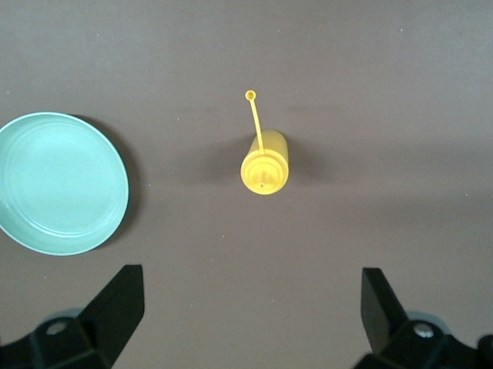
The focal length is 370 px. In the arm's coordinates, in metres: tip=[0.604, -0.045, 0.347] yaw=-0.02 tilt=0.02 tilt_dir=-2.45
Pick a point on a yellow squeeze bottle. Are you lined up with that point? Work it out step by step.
Yellow squeeze bottle: at (265, 161)
Where the gripper would land: (270, 175)
Gap right in the picture ≈ -0.004 m
Gap up in the picture ≈ 0.013 m
Picture right, in the arm's axes = (cos(yaw), sin(yaw)) = (cos(-0.02), sin(-0.02)) = (1.000, -0.020)
Picture up, in the arm's axes = (-sin(yaw), cos(yaw)) = (0.020, 1.000)
Move = gap right × picture right + gap up × picture up = -0.004 × (1.000, -0.020) + 0.013 × (0.020, 1.000) = (-0.004, 0.013) m
New position = tip + move = (0.604, -0.045) + (-0.004, 0.013) = (0.600, -0.032) m
Length of the move = √((-0.004)² + 0.013²) = 0.014 m
Lined up (within 0.02 m)? 0.014 < 0.02, so yes
